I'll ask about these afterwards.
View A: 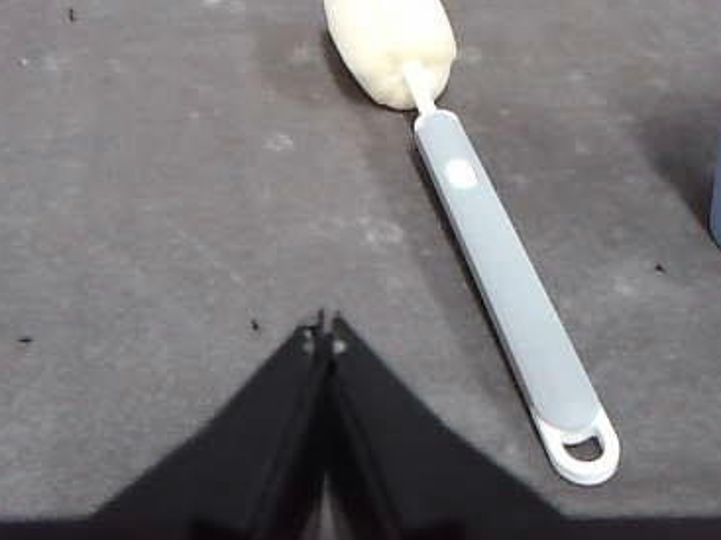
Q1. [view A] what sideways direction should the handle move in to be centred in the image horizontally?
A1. left

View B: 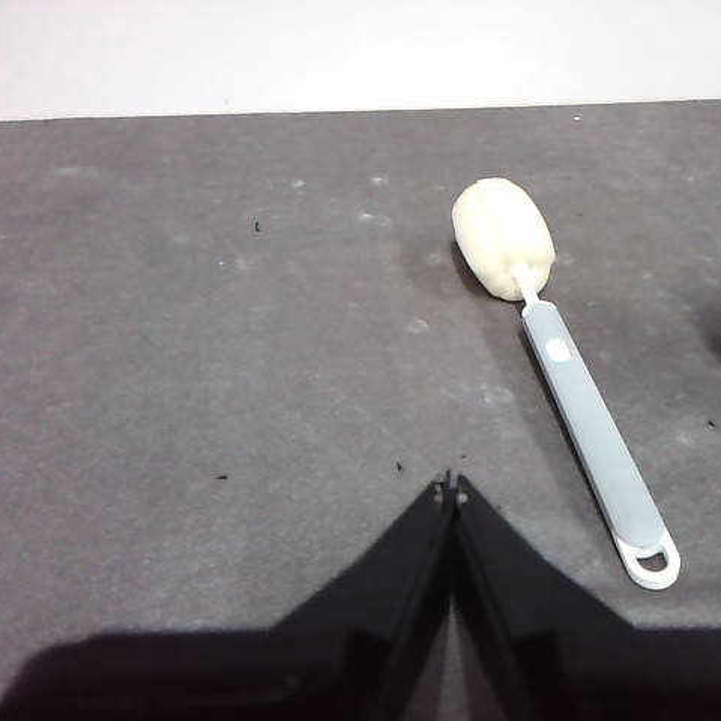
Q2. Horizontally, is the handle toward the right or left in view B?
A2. right

